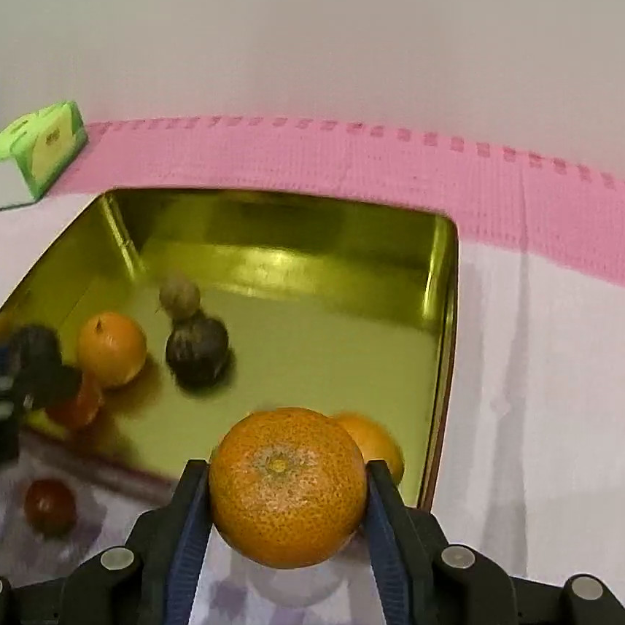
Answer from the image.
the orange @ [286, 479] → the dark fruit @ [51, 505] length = 138 mm
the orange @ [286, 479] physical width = 38 mm
